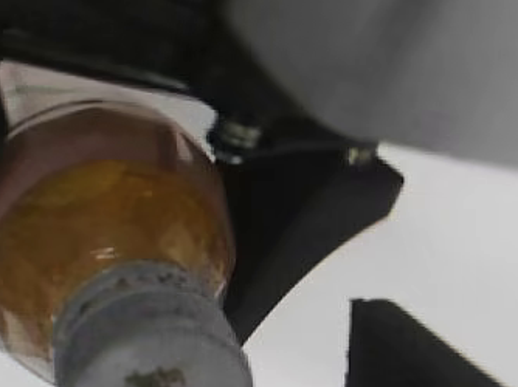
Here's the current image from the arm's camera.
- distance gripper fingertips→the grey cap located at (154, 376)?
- 0.009 meters
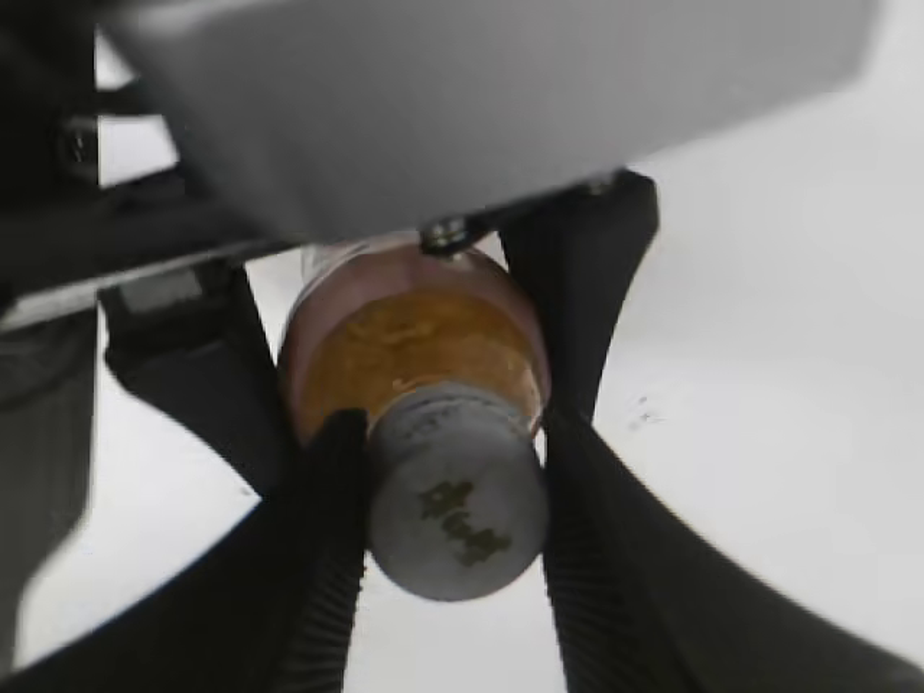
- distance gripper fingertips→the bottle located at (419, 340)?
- 0.026 meters
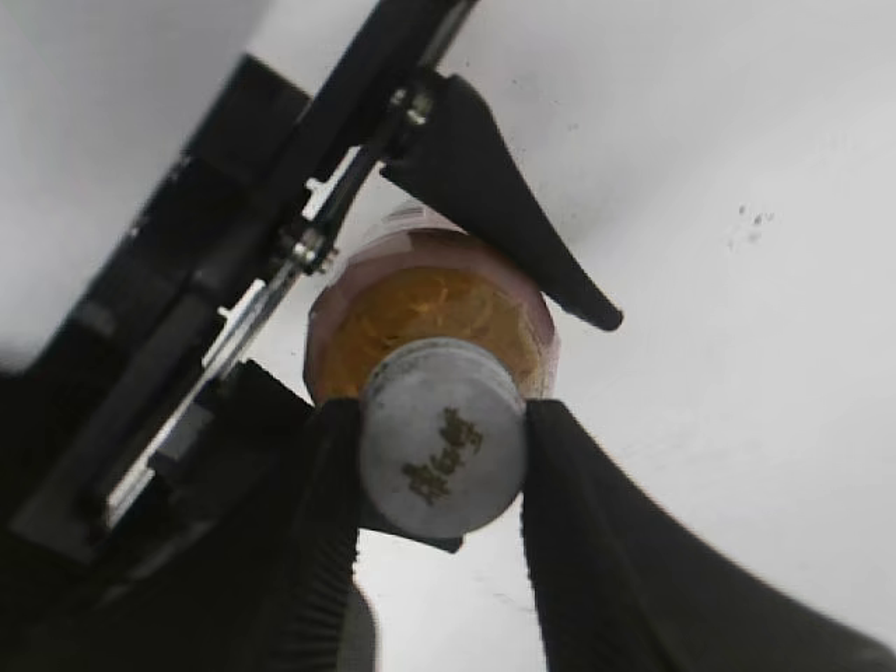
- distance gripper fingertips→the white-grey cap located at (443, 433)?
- 0.015 meters
